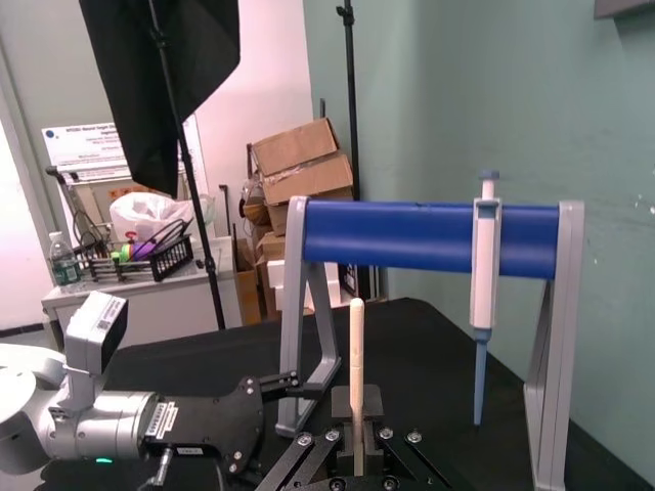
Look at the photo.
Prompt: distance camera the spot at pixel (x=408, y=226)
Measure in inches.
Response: approx. 16.4 in

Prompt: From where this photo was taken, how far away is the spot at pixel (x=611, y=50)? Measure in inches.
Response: approx. 25.5 in

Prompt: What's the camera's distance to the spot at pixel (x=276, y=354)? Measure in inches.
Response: approx. 26.1 in

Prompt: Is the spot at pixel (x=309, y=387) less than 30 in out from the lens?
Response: yes

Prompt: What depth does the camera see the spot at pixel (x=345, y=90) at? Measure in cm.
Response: approx. 195.0 cm

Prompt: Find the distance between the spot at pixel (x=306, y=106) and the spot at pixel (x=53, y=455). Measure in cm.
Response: approx. 255.0 cm

